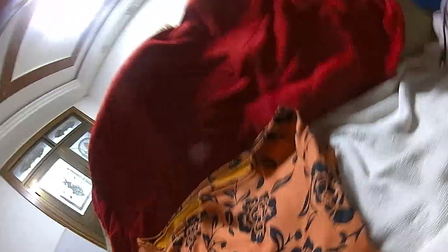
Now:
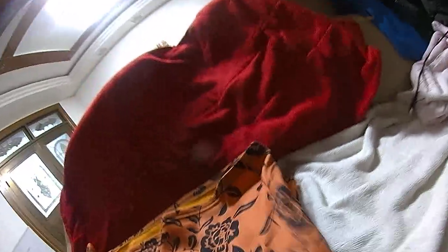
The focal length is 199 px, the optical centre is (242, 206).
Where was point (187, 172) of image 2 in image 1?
[215, 149]
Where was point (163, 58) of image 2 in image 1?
[168, 39]
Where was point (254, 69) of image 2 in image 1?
[266, 33]
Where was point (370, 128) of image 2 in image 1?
[403, 84]
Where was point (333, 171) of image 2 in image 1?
[370, 133]
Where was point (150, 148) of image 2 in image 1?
[172, 131]
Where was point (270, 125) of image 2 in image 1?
[295, 89]
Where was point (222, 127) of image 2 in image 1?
[244, 97]
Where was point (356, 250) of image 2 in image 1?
[402, 228]
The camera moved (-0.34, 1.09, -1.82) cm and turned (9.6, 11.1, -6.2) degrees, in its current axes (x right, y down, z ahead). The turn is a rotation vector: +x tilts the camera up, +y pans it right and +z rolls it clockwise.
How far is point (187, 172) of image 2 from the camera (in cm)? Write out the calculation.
Match in image 1: (215, 149)
Lens distortion: small
Corrected for the turn = (215, 149) rotated by (-9.6, -11.1, 6.2) degrees = (181, 177)
Shift in x = 181 - 187 = -6 px, too small to triangulate
Depth ≈ 35.5 cm
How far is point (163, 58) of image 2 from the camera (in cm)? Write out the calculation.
Match in image 1: (168, 39)
Lens distortion: too large to triangulate
Depth ≈ 39.0 cm
